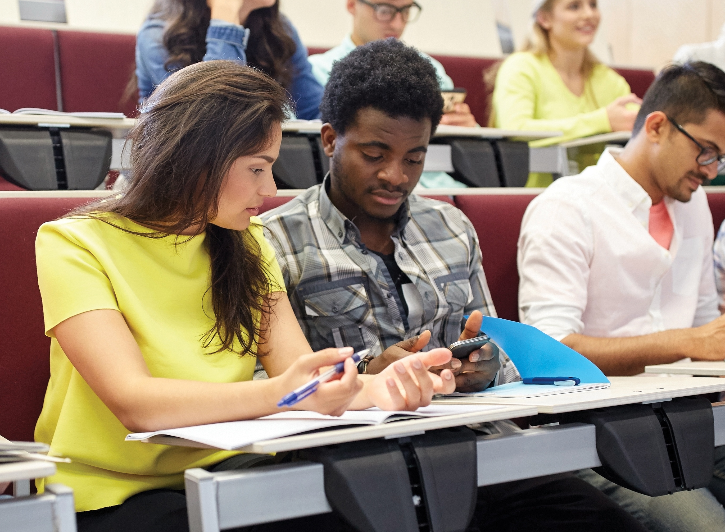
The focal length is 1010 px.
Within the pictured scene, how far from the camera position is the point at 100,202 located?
1.10 m

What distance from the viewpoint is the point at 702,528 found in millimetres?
1180

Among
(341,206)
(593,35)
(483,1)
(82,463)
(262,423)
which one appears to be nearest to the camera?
(262,423)

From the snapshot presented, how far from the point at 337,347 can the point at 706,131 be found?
26.1 inches

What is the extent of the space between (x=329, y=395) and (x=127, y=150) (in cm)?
44

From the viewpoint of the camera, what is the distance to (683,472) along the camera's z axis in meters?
0.94

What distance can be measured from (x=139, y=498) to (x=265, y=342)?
0.23m

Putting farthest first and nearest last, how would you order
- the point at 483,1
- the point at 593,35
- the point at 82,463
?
the point at 483,1, the point at 593,35, the point at 82,463

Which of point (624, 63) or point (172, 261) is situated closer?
point (172, 261)

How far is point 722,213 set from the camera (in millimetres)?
1852

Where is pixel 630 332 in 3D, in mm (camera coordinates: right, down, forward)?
(386, 96, 1483)

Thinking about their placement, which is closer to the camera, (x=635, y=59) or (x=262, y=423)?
(x=262, y=423)

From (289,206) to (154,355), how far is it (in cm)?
34

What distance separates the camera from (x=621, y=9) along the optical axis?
3.48 m

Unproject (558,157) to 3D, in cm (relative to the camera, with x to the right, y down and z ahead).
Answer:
(38, -21, 200)

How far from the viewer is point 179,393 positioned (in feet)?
2.94

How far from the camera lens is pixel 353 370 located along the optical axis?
0.86 m

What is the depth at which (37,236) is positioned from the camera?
1030mm

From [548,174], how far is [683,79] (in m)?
0.61

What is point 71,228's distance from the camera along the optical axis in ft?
3.25

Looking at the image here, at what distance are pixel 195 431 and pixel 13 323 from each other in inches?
16.9

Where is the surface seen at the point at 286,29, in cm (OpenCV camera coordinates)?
(-15, -48, 200)

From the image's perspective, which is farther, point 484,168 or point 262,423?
point 484,168
